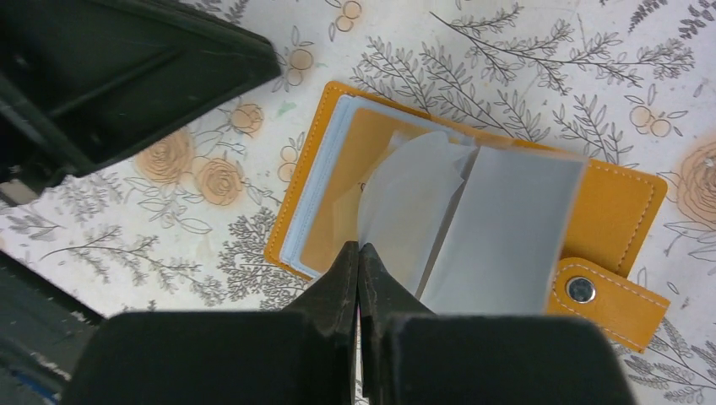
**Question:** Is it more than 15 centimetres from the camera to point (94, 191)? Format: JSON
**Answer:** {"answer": true}

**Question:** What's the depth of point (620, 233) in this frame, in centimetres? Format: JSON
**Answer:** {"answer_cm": 16.9}

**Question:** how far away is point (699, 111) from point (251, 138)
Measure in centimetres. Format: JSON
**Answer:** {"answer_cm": 22.0}

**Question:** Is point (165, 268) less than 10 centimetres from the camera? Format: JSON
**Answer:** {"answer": false}

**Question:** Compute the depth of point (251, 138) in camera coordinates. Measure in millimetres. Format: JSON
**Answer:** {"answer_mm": 204}

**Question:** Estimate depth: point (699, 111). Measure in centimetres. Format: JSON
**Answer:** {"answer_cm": 16.6}

